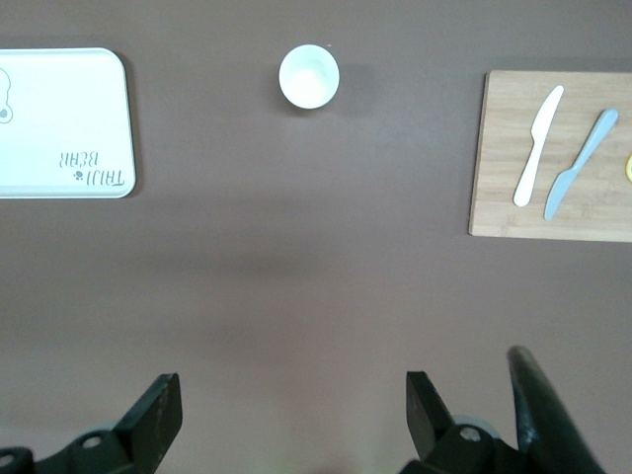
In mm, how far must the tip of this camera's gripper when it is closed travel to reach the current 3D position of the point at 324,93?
444

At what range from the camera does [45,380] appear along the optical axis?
69.3 cm

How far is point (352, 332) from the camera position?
0.641 meters

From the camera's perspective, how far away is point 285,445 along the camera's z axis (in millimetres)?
695

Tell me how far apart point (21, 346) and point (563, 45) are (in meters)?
1.005

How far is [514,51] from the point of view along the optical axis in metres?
0.537

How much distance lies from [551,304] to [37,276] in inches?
33.93

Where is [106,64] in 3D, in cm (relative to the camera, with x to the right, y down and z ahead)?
(-31.7, -26.0, 56.5)

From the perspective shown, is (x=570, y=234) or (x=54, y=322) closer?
(x=570, y=234)

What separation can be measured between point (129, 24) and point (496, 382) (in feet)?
2.665

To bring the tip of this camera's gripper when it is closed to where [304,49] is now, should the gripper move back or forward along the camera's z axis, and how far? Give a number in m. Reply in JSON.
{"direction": "forward", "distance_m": 0.325}

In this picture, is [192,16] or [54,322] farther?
[54,322]

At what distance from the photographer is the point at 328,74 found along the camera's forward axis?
51.2 centimetres

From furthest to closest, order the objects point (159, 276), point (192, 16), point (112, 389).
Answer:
point (112, 389), point (159, 276), point (192, 16)

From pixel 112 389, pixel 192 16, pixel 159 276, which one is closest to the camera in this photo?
pixel 192 16

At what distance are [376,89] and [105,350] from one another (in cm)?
63.4

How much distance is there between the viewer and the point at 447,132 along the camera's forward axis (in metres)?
0.566

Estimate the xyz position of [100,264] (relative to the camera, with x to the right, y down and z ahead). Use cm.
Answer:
(-36.7, 4.3, 63.8)

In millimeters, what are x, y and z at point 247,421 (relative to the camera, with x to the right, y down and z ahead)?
(-129, 331, 688)

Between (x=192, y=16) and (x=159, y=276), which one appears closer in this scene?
(x=192, y=16)

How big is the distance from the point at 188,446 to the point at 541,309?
67.1 centimetres

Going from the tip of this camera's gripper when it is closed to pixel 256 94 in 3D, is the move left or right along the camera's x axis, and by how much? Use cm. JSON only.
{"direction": "left", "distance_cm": 8.2}

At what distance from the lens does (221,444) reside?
2.303 ft

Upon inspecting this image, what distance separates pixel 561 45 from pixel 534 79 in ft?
0.190

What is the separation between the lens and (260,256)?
62.1 cm

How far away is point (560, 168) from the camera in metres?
0.560

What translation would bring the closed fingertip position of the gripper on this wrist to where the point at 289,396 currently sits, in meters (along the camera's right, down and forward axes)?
(-0.040, 0.219, 0.509)
